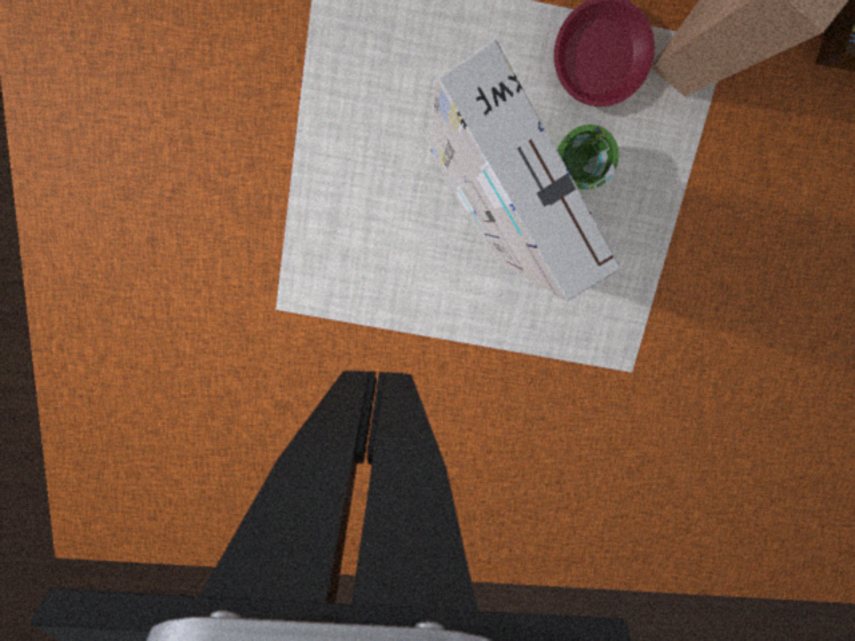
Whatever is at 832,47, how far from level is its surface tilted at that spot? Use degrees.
About 90°

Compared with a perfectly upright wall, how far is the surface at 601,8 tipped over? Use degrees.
About 38°

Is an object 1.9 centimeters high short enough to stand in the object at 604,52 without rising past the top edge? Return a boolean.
False

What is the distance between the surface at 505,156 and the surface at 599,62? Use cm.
About 26.3 centimeters

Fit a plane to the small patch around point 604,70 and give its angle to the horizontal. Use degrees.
About 0°

